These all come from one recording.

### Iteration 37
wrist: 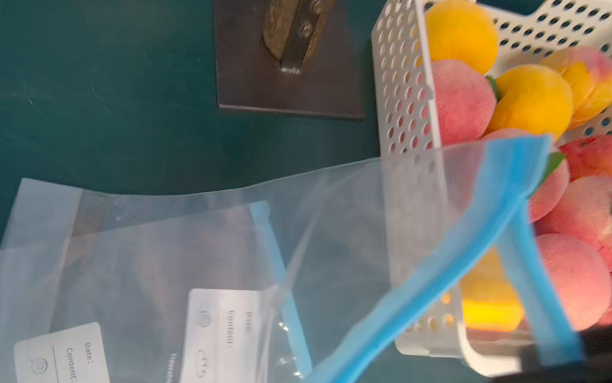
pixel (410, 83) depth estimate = 29.7 cm
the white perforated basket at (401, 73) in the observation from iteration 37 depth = 31.4 cm
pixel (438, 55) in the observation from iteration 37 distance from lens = 34.0 cm

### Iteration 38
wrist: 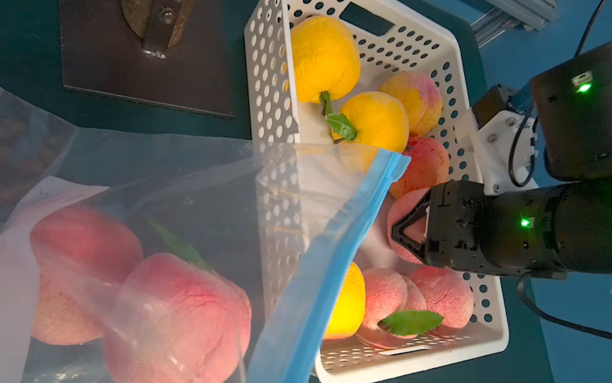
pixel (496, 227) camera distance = 27.5 cm
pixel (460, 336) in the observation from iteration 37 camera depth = 20.2 cm
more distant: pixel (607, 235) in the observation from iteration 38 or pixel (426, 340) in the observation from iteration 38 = pixel (426, 340) in the observation from iteration 38
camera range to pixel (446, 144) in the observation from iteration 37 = 29.7 cm
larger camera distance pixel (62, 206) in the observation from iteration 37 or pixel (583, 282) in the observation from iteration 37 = pixel (583, 282) in the observation from iteration 37
